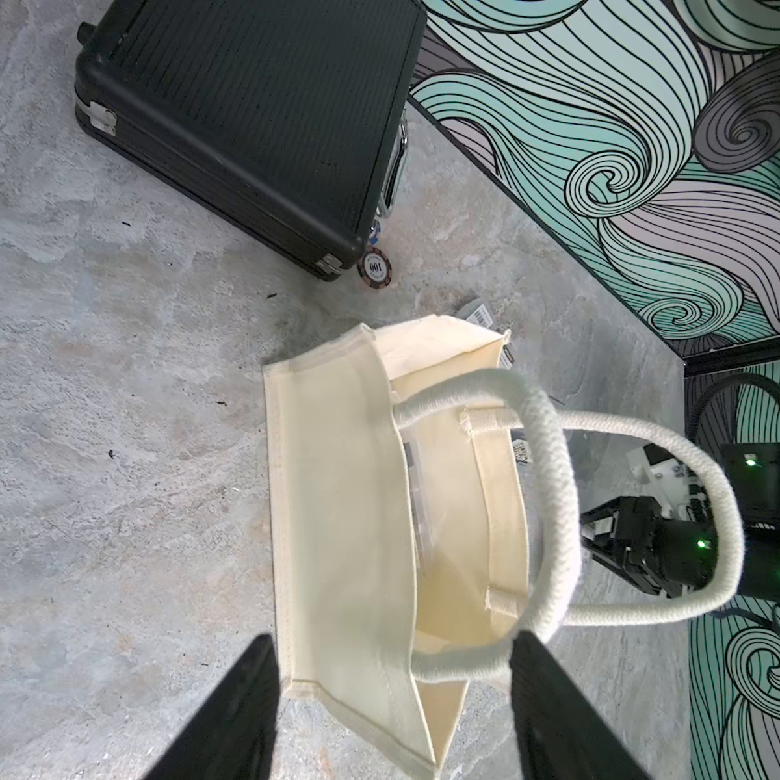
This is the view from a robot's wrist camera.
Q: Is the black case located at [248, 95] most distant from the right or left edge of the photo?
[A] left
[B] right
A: B
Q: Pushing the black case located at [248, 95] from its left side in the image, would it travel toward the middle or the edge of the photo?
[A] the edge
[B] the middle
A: B
